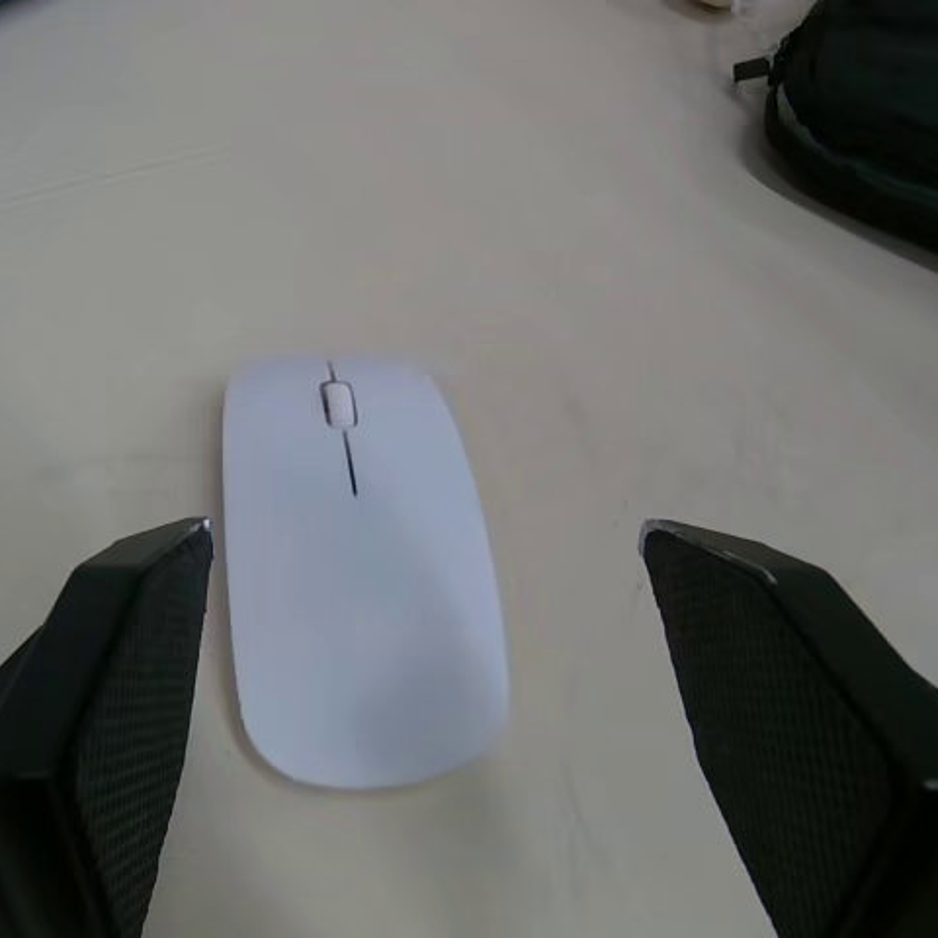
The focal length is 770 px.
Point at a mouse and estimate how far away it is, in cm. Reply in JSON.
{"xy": [358, 555], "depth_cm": 16.0}
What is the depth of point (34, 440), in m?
0.185
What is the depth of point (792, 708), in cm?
6.9
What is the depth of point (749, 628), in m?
0.076
